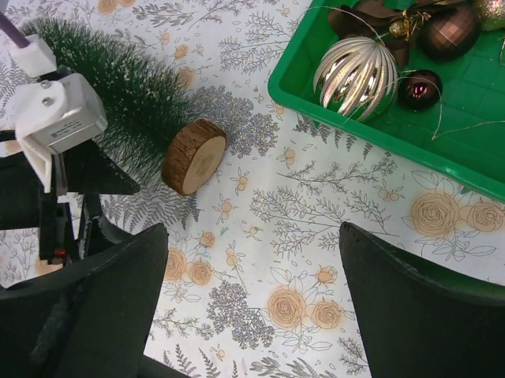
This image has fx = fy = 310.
(1) If the gripper is at the image centre, which way, left or right, must it move in the image to get away from the glossy dark bauble located at [418, 94]?
Solution: left
(2) If the wrist camera were remounted upside down, on which side of the gripper would the glossy dark bauble located at [418, 94] show up in its photos, left or right?
Solution: left
(3) Which way should the ribbed silver bauble located at [357, 74] slide to reach the farther side edge of the photo, right or left?
Solution: left
